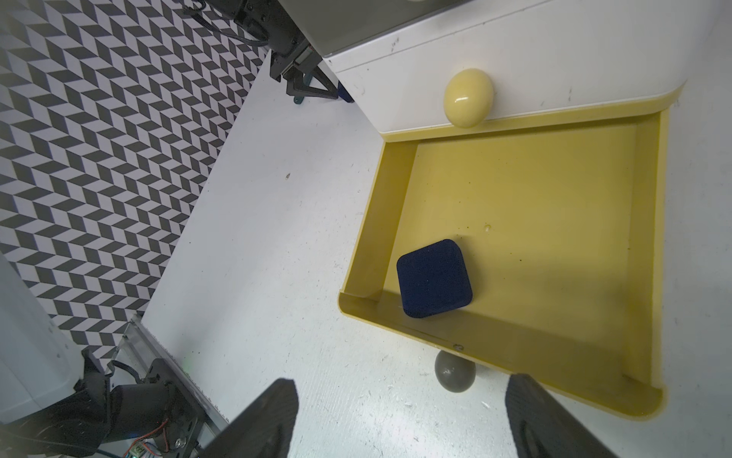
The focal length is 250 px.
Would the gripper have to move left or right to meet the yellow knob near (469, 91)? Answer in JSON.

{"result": "right"}

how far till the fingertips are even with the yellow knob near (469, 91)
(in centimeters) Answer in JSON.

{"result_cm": 9.9}

